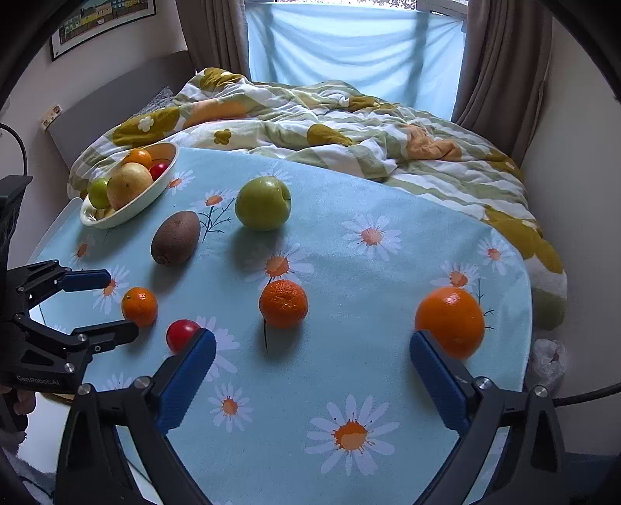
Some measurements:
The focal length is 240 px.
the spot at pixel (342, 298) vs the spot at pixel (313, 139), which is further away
spot at pixel (313, 139)
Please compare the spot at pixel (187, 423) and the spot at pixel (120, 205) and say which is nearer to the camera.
spot at pixel (187, 423)
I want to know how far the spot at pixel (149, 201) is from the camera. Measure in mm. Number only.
261
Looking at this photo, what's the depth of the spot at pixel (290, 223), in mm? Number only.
246
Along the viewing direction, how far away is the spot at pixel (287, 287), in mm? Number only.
171
